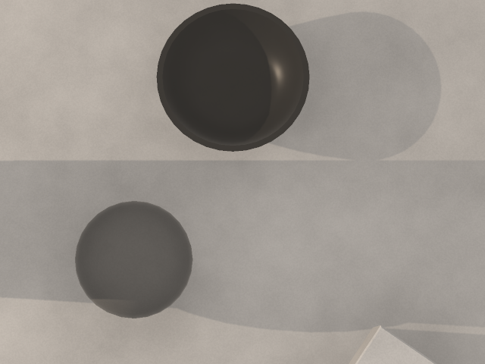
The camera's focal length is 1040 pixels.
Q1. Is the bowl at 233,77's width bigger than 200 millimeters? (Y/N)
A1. N

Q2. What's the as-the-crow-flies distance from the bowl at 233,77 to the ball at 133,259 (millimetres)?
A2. 122 millimeters

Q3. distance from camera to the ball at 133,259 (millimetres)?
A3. 475 millimeters

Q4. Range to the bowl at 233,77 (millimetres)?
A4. 544 millimeters

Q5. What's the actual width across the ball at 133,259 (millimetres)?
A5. 55 millimeters

